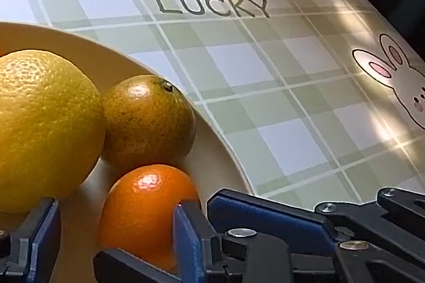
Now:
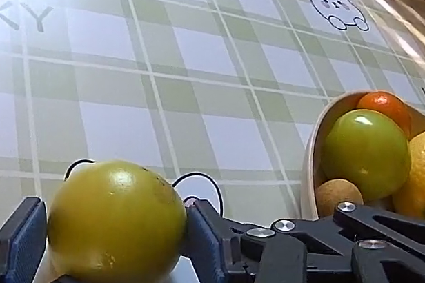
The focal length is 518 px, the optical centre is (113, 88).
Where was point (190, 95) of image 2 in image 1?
out of view
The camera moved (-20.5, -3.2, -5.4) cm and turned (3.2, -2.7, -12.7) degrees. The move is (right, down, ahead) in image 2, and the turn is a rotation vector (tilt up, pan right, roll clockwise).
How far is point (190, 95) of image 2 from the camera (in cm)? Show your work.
Same point in image 1: out of view, so can't triangulate
Depth ~ 25.6 cm
